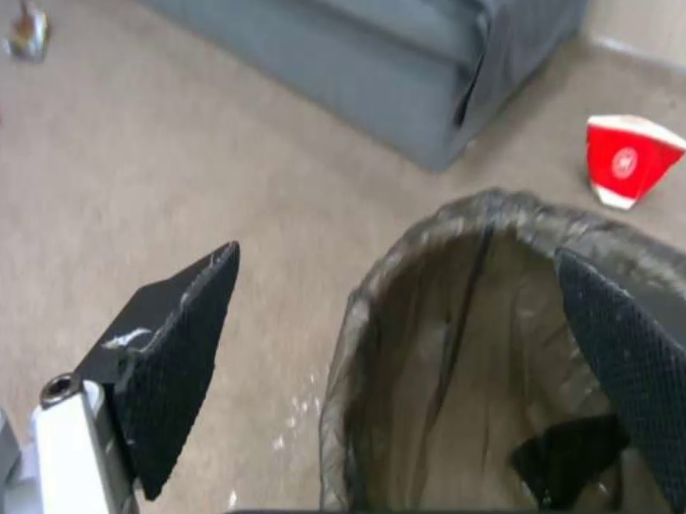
measured distance the spot at pixel (224,498) to the spot at pixel (15,304) (inches): 14
depth reading for the trash can seen at (448,327) (inches): 11
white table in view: False.
